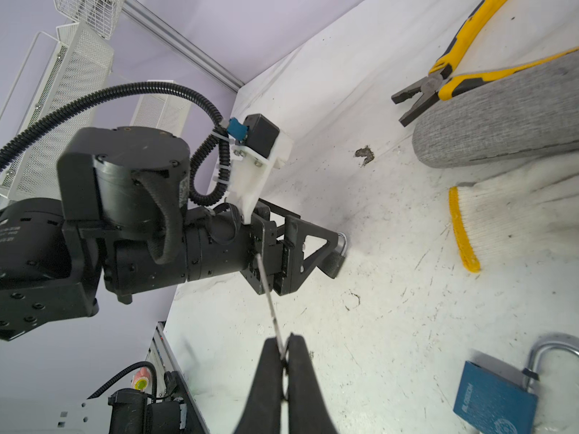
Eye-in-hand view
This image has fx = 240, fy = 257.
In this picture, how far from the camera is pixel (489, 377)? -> 17.2 cm
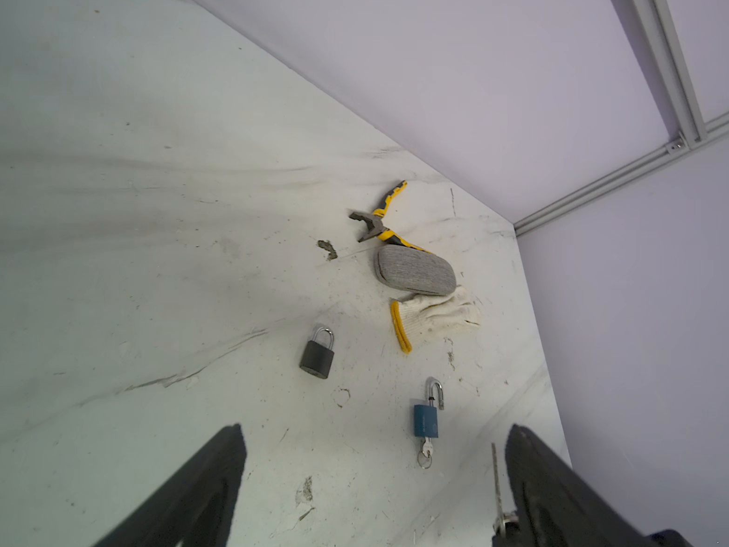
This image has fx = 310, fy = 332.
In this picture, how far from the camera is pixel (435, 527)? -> 37.3 cm
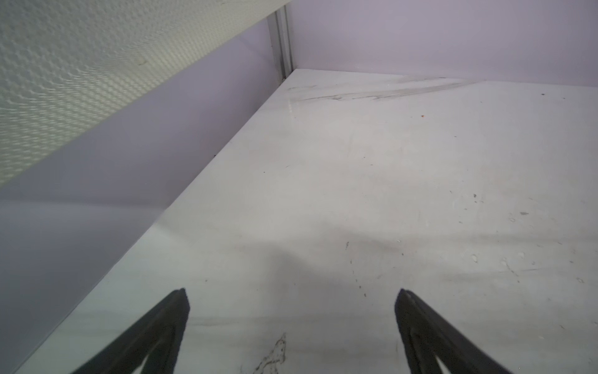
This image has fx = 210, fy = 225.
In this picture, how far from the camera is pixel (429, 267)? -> 16.5 cm
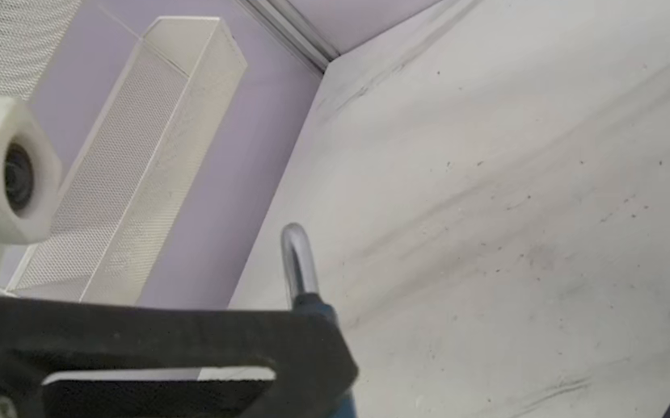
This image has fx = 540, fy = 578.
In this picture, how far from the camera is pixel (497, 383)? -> 34.2 cm
